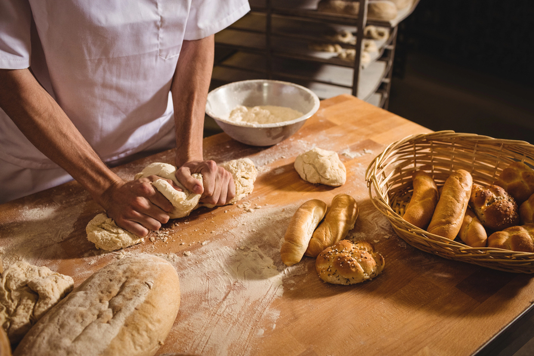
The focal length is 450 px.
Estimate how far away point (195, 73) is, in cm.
119.9
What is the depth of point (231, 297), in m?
0.833
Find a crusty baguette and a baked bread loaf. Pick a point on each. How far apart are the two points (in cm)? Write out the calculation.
Crusty baguette: at (451, 205), depth ~ 91.2 cm
Baked bread loaf: at (349, 263), depth ~ 83.8 cm
Difference in the image plane ~ 24.4 cm
Depth difference = 91.2 - 83.8 = 7.4 cm
Distance = sqrt(difference in the image plane**2 + depth difference**2) = sqrt(24.4**2 + 7.4**2) = 25.5 cm
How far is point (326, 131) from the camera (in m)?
1.354
